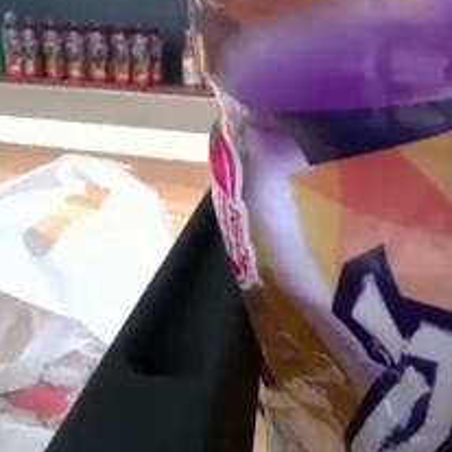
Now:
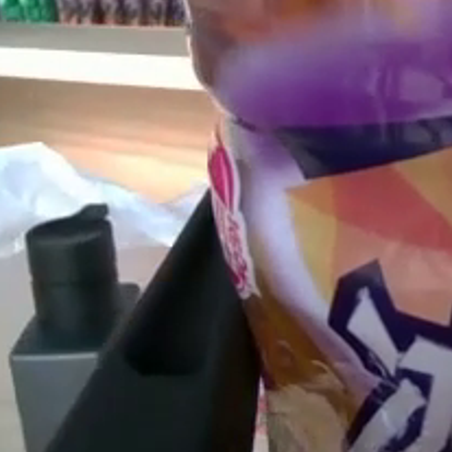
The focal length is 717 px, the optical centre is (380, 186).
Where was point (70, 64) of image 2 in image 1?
out of view
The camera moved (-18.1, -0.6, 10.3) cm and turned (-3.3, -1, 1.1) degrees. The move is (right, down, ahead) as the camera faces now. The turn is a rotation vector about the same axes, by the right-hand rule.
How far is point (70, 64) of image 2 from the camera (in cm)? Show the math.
In image 1: out of view, so can't triangulate
Depth ≈ 45.4 cm
